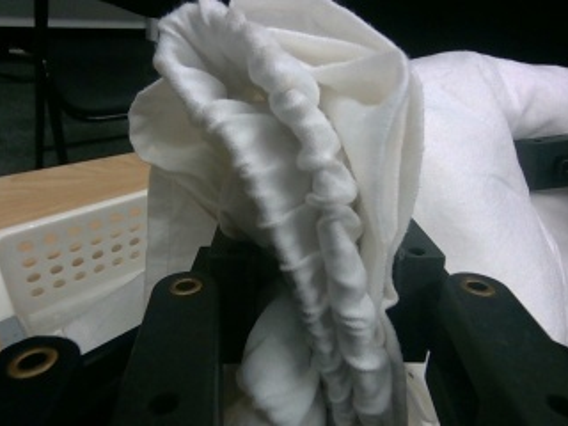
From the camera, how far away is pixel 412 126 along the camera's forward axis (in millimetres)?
72

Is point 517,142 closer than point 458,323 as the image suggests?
No

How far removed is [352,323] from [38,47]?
3.053ft

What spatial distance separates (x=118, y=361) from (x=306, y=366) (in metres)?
0.035

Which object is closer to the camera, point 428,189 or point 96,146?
point 428,189

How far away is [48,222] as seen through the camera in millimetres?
247

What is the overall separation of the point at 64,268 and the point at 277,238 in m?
0.260

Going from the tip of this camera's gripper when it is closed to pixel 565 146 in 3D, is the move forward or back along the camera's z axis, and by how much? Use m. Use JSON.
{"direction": "forward", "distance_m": 0.057}

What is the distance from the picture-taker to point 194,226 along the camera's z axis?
11.6cm

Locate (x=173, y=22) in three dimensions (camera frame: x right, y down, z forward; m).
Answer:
(-0.022, -0.039, 0.077)

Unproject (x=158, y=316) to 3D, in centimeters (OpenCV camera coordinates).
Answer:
(-2.1, 1.8, 6.4)

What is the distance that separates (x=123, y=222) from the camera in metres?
0.289

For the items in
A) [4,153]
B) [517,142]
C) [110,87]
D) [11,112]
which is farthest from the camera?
[11,112]

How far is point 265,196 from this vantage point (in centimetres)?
7.3

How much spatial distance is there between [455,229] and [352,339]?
7.9 cm

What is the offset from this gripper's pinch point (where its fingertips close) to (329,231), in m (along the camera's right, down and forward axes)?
(0.001, -0.003, -0.045)

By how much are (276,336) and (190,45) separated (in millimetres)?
63

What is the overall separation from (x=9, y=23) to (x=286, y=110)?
1759 mm

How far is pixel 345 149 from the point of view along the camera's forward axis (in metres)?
0.071

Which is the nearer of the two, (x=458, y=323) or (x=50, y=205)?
(x=458, y=323)

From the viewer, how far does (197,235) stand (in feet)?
0.381

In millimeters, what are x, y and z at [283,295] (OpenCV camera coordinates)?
(0, 18, 84)

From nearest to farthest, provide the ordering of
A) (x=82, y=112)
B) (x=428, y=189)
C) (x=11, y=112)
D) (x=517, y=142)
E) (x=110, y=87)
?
(x=428, y=189) < (x=517, y=142) < (x=82, y=112) < (x=110, y=87) < (x=11, y=112)

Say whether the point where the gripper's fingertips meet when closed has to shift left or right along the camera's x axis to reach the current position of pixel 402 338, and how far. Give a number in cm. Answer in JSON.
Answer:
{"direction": "right", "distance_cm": 1.8}

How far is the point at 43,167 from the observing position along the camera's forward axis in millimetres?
1148

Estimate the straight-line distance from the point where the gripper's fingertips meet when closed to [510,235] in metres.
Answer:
0.082

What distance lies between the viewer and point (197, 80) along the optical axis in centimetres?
7.9
